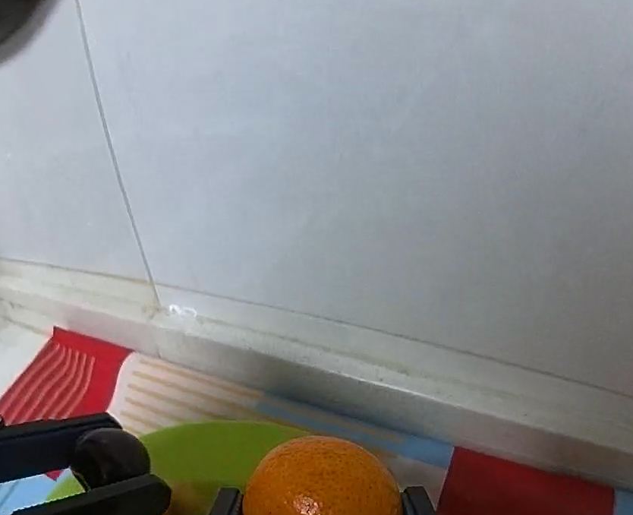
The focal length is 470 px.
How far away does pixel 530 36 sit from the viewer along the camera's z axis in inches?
4.86

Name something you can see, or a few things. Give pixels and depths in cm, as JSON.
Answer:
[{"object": "plum", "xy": [112, 453], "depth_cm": 12.6}]

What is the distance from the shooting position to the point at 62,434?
0.428 ft

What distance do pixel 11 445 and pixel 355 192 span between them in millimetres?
153

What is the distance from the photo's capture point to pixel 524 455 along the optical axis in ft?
0.611

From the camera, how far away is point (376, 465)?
0.335ft

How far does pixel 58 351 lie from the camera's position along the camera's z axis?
0.293 meters

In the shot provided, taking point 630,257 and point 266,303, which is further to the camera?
point 266,303

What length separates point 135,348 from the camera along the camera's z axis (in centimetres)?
28.1

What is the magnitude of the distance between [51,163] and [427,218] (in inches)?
8.62

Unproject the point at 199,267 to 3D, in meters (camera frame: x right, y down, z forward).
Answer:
(-0.062, 0.004, 0.242)

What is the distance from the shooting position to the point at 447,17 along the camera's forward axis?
132 mm

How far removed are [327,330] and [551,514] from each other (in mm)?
140

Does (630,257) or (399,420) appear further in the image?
(399,420)

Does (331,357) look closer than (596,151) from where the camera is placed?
No

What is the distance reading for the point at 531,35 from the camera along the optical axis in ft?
0.404

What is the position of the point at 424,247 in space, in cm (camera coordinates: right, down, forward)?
(4.2, -0.5, 18.0)

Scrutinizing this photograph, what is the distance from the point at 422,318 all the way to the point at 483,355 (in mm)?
32
